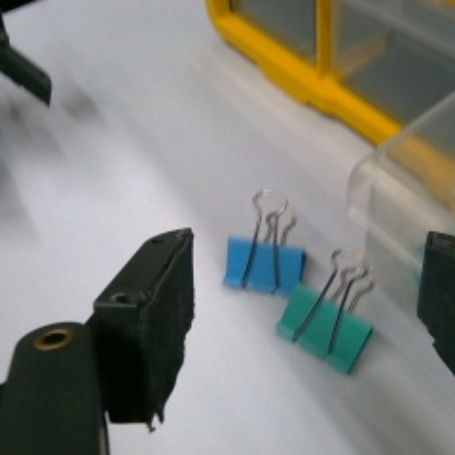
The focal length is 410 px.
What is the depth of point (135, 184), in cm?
28.2
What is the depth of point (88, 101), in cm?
34.0
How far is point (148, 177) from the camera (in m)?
0.284
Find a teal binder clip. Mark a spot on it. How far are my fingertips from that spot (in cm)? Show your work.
Where the fingertips would meet: pixel (299, 251), depth ~ 11.2 cm
Teal binder clip: pixel (321, 325), depth ~ 19.9 cm
Forward = object depth - fingertip depth = 19.9 - 11.2 = 8.7 cm
Right of the fingertips ~ 1.8 cm
Down from the fingertips ~ 4.1 cm
Distance = sqrt(forward**2 + right**2 + down**2) = sqrt(8.7**2 + 1.8**2 + 4.1**2) = 9.8 cm
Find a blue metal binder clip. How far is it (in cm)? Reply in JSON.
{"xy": [262, 262], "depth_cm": 22.0}
